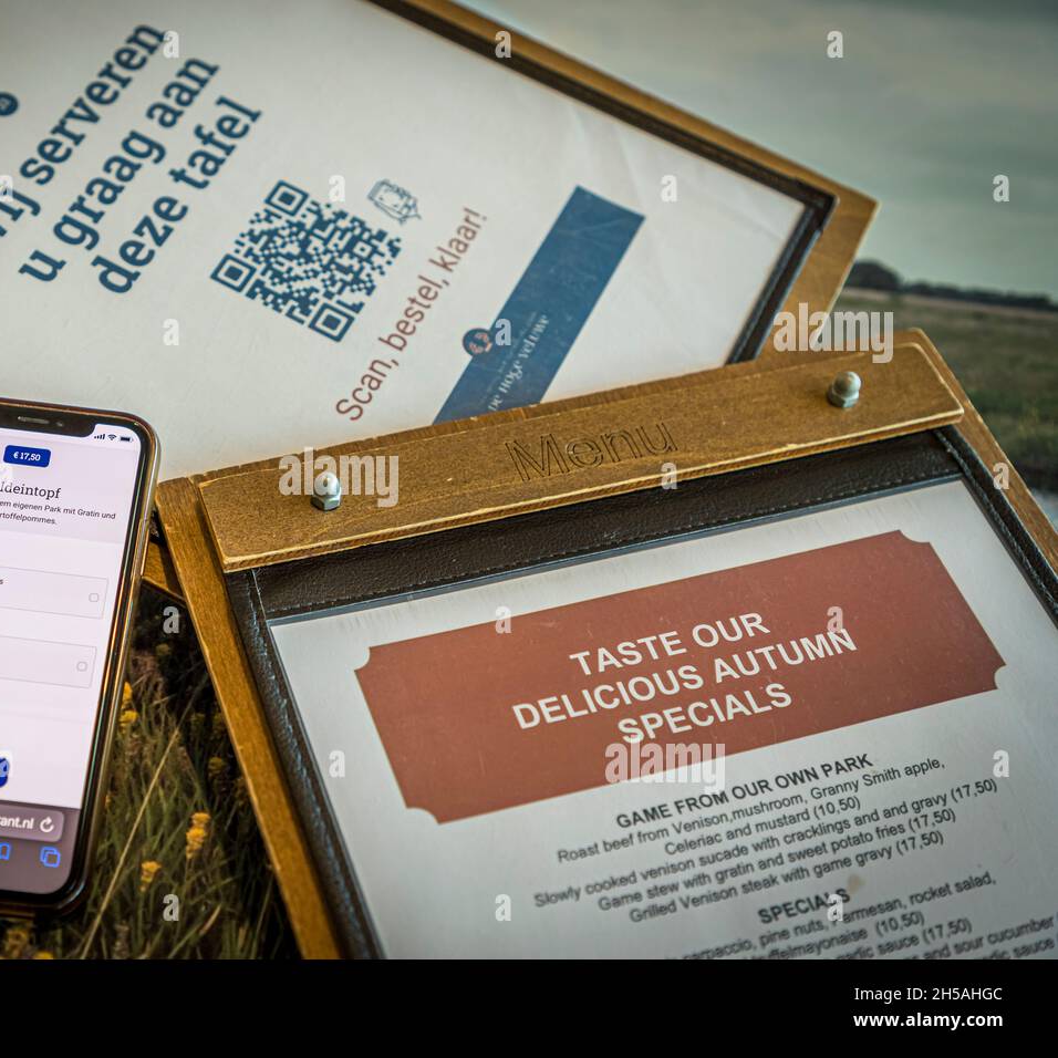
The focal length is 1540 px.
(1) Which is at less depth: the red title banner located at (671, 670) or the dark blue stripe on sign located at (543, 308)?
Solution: the red title banner
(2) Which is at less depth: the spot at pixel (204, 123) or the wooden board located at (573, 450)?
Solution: the wooden board located at (573, 450)
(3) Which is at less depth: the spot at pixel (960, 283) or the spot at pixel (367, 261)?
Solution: the spot at pixel (367, 261)
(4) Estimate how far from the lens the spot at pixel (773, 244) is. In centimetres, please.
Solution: about 54.6 centimetres
